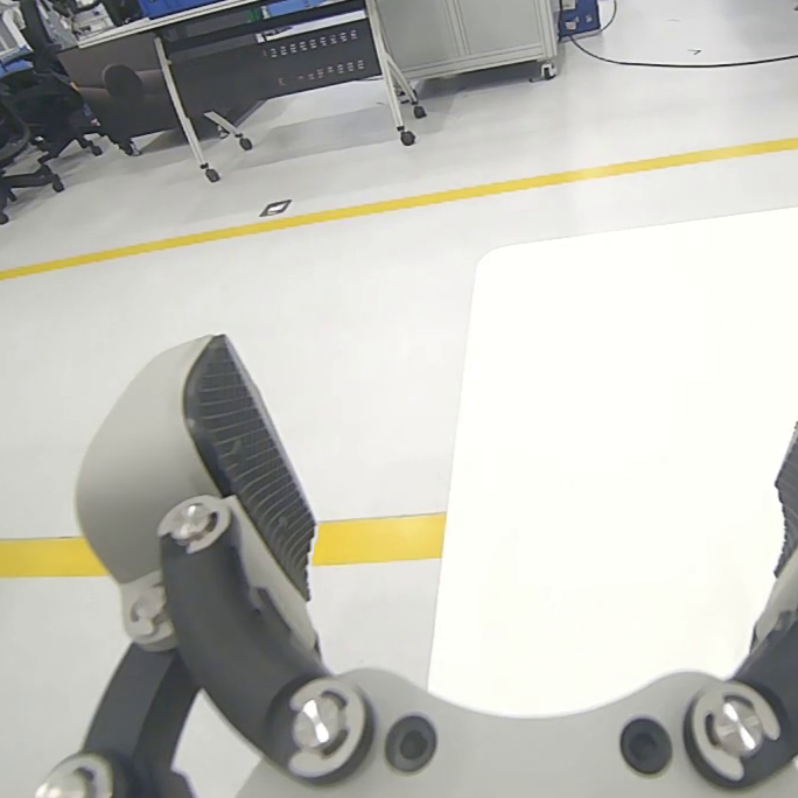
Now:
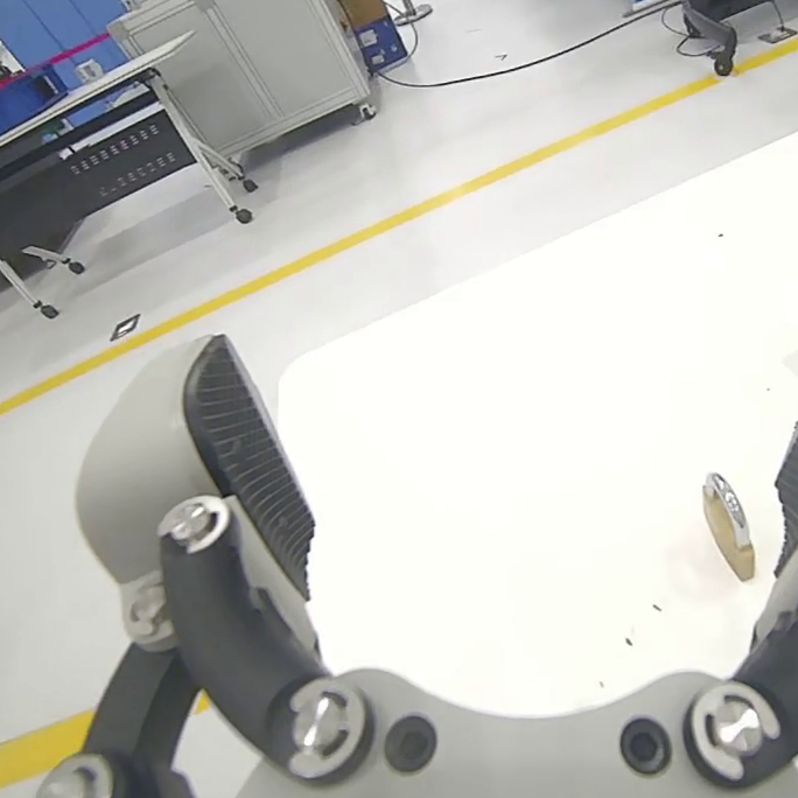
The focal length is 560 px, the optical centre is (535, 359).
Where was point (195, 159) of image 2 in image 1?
[381, 72]
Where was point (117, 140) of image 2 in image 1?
[317, 36]
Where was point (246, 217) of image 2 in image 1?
[409, 140]
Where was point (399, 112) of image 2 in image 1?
[578, 80]
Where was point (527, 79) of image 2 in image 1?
[716, 79]
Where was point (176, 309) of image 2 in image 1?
[324, 205]
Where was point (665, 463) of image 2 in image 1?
out of view
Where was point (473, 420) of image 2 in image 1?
[683, 353]
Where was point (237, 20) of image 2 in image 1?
out of view
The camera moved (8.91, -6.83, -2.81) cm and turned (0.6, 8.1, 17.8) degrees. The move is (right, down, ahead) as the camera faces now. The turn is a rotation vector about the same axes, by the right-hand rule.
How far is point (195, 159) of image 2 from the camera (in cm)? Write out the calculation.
Match in image 1: (381, 72)
Lens distortion: too large to triangulate
Estimated depth ≈ 237.5 cm
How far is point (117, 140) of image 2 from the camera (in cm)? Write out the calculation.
Match in image 1: (317, 36)
Lens distortion: too large to triangulate
Estimated depth ≈ 230.8 cm
